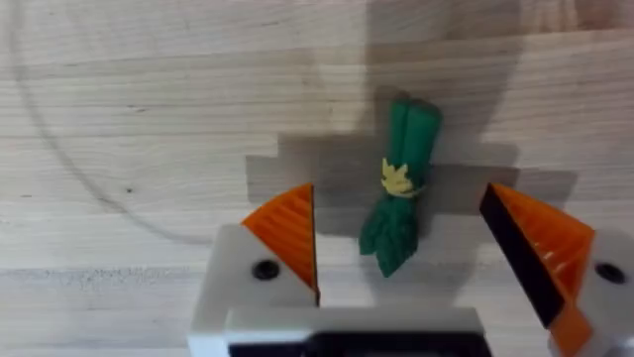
what's the real distance the spot at pixel (297, 173) to the vegetable at (402, 188)
Answer: 6.0 centimetres
Report the depth value at the spot at pixel (164, 299).
Answer: 26.6 centimetres
Checking: how far is the spot at pixel (38, 212) from my camera right now?
Answer: 22.9 centimetres
